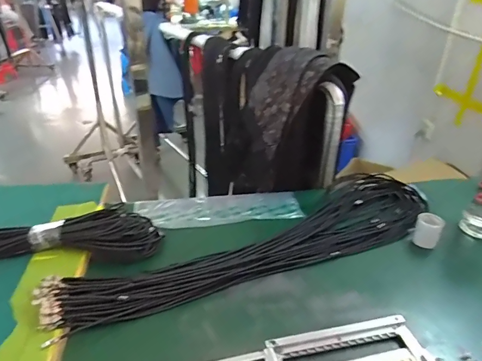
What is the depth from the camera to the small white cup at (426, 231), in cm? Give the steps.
Edges: (434, 214), (420, 247)
True size across the view ≈ 6.7 cm
Size in pixels = √((434 − 420)² + (247 − 214)²) = 36 px
Focal length ≈ 380 px
Distance from the camera = focal length × true size ÷ size in pixels = 380 × 6.7 ÷ 36 = 70.7 cm
